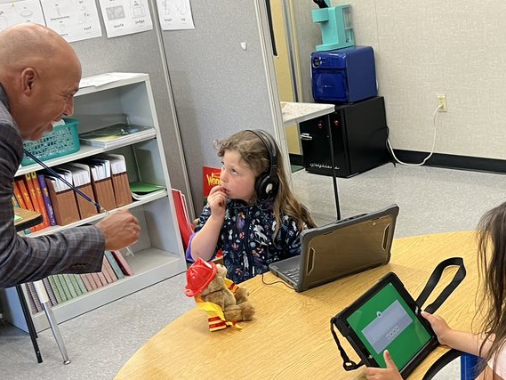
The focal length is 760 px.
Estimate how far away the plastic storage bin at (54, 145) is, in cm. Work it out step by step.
Endpoints: (21, 166), (77, 120)
Physical size ≈ 33.7 cm
Size in the image = √((77 − 21)² + (166 − 120)²) = 72 px
Depth = focal length × physical size / size in the image = 760 × 33.7 / 72 = 355.7 cm
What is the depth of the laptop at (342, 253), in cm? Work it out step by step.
Endpoints: (270, 272), (395, 232)
Physical size ≈ 33.9 cm
Size in the image = √((395 − 270)² + (272 − 232)²) = 131 px
Depth = focal length × physical size / size in the image = 760 × 33.9 / 131 = 196.7 cm
